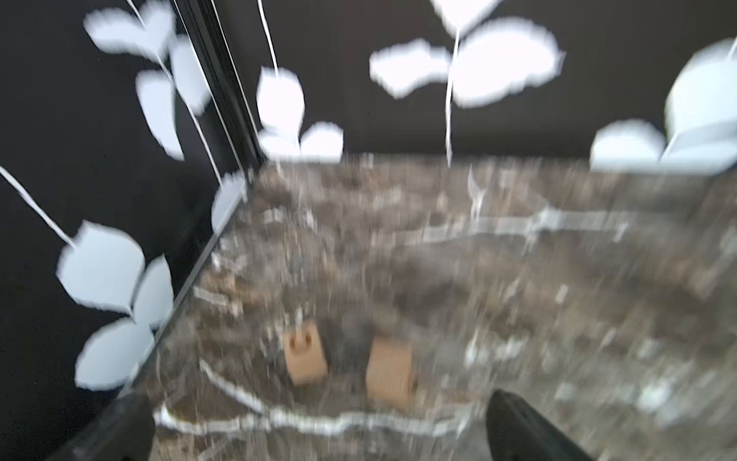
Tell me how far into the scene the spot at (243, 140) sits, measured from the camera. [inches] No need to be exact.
19 in
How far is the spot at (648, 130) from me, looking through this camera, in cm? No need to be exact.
43 cm
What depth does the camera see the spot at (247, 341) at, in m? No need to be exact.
0.31 m
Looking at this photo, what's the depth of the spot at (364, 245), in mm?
375 mm
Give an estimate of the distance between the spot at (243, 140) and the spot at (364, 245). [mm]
258 mm
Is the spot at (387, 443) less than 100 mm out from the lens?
No
